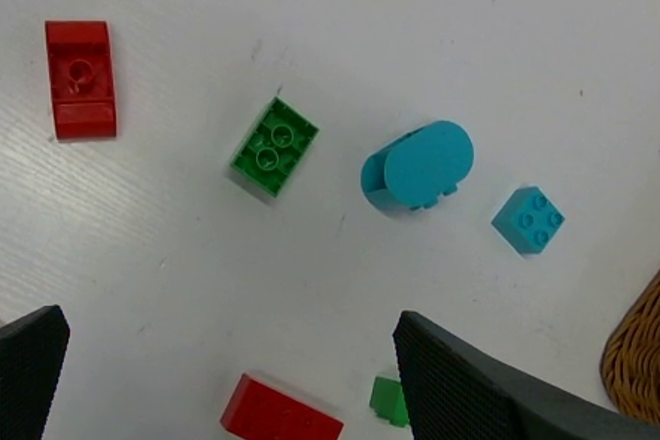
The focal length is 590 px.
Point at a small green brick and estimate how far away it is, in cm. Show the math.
Pixel: (388, 398)
Opposite edges: (389, 378), (389, 422)
Size in pixels = 422 - 378 = 44 px
Actual size: about 2.6 cm
Distance = focal length * actual size / size in pixels = 590 * 2.6 / 44 = 34.9 cm
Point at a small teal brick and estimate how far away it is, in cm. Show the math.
Pixel: (528, 220)
Opposite edges: (508, 199), (549, 240)
Size in pixels = sqrt((549 - 508)^2 + (240 - 199)^2) = 58 px
Actual size: about 3.6 cm
Distance = focal length * actual size / size in pixels = 590 * 3.6 / 58 = 36.6 cm
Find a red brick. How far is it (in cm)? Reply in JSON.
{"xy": [282, 422], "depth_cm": 32.6}
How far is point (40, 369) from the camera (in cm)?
13.5
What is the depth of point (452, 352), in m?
0.11
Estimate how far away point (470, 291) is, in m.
0.38
